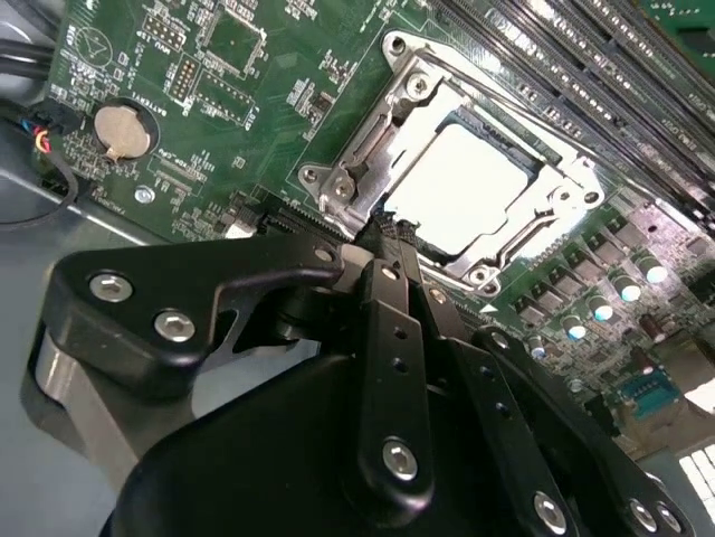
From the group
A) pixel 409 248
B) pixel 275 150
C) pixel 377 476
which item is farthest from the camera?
pixel 275 150

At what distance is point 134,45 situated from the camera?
148 millimetres

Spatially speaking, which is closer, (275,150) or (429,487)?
(429,487)

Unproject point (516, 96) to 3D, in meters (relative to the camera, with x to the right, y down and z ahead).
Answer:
(0.055, -0.058, 0.150)

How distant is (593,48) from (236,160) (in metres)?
0.129

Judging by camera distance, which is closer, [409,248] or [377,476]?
[377,476]

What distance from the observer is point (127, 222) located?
0.189 m

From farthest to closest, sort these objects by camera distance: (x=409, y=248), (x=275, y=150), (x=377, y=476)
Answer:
(x=275, y=150), (x=409, y=248), (x=377, y=476)

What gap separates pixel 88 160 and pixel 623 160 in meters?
0.204

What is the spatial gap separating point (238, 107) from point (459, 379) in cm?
12.3

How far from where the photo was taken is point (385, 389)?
0.245ft

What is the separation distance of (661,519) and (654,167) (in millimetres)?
128

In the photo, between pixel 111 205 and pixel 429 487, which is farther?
pixel 111 205

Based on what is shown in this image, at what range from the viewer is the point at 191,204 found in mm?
183

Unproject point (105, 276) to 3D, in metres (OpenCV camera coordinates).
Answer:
(-0.041, 0.002, 0.072)

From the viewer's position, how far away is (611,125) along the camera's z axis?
15.4 centimetres

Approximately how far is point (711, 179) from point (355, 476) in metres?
0.176

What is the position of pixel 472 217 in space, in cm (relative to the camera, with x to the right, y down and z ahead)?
(4.5, -1.9, 17.1)

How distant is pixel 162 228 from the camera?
0.625ft

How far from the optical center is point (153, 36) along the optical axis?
0.480 ft

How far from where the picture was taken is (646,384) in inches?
8.81

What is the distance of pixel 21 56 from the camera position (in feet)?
0.530

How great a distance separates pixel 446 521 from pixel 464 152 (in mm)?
122
